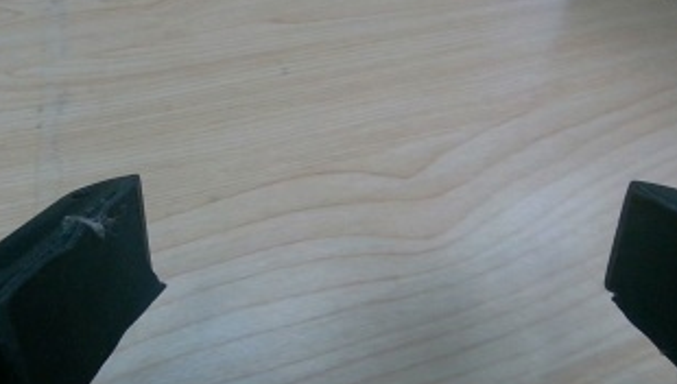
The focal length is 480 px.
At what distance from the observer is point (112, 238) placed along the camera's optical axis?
75 millimetres

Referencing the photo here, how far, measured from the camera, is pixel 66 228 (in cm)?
6.9

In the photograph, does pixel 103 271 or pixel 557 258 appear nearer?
pixel 103 271

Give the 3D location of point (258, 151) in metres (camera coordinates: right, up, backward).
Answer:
(-0.029, 0.015, -0.175)

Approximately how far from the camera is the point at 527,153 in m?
0.172

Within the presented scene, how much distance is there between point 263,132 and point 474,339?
0.342ft

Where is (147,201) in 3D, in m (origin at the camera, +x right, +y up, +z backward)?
(-0.065, -0.003, -0.162)

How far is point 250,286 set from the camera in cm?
14.2

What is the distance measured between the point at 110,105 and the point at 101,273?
139mm

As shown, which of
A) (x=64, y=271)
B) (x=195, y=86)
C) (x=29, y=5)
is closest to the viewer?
(x=64, y=271)

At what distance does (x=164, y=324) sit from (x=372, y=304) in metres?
0.060

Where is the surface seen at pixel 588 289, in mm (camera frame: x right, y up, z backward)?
(73, -28, -140)

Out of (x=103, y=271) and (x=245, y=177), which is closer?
(x=103, y=271)

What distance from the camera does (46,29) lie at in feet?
0.744

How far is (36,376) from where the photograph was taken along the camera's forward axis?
0.197 feet

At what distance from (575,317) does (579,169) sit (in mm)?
58

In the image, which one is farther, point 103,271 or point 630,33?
point 630,33

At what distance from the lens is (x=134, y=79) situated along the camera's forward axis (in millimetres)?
201

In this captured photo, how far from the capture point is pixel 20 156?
0.175 m

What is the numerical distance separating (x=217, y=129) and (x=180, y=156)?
0.70 inches

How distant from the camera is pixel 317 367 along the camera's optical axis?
0.128 metres

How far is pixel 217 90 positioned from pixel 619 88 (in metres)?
0.165

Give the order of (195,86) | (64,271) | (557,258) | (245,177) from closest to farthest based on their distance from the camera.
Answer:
1. (64,271)
2. (557,258)
3. (245,177)
4. (195,86)
